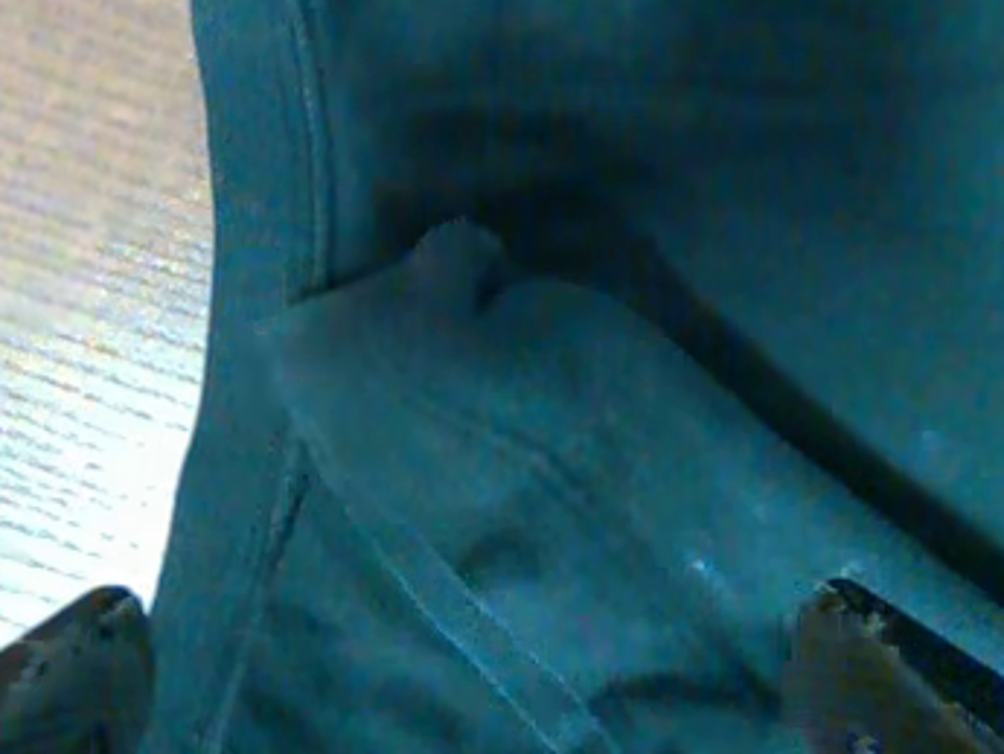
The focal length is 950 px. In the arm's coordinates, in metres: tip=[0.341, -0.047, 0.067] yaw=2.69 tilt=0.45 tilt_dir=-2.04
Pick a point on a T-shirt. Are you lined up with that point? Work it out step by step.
T-shirt: at (807, 109)
Where the gripper would land: (466, 498)
Offset right in the picture: about 0.060 m
Offset up in the picture: about 0.068 m
Picture right, in the arm's axes = (cos(yaw), sin(yaw)) = (cos(2.69), sin(2.69)) = (-0.900, 0.436)
Picture up, in the arm's axes = (-sin(yaw), cos(yaw)) = (-0.436, -0.900)
Move = offset right * picture right + offset up * picture up = 0.060 * (-0.900, 0.436) + 0.068 * (-0.436, -0.900) = (-0.084, -0.035) m
Goal = tip + move = (0.341, -0.047) + (-0.084, -0.035) = (0.257, -0.082) m
Length of the move = sqrt((-0.084)^2 + (-0.035)^2) = 0.091 m
Lined up (within 0.02 m)? 0.091 >= 0.02, so no
